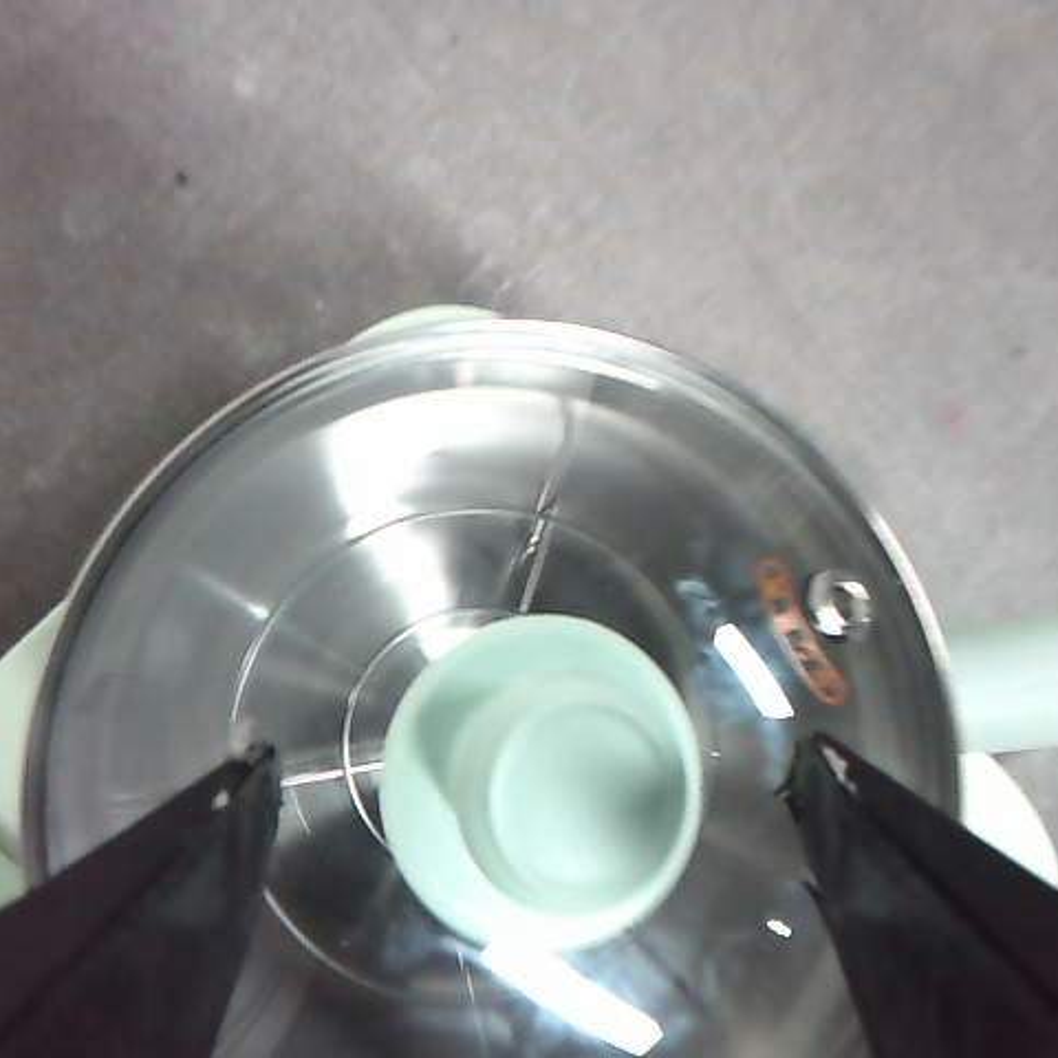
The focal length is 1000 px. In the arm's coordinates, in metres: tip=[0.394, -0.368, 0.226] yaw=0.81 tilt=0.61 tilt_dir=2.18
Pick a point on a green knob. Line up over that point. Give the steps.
Green knob: pixel (549, 776)
Going straight down, the gripper lands at: (545, 770)
Offset right in the image ≈ 0.001 m
Offset up in the image ≈ -0.001 m
Image right, in the arm's axes = (cos(yaw), sin(yaw)) = (cos(0.81), sin(0.81)) = (0.689, 0.724)
Image up, in the arm's axes = (-sin(yaw), cos(yaw)) = (-0.724, 0.689)
Move = offset right * image right + offset up * image up = 0.001 * (0.689, 0.724) + (-0.001) * (-0.724, 0.689) = (0.001, 0.000) m
Goal = tip + move = (0.394, -0.368) + (0.001, 0.000) = (0.395, -0.368) m
Distance to move = sqrt(0.001^2 + 0.000^2) = 0.001 m
Lined up to begin with (within 0.02 m)? 0.001 < 0.02, so yes
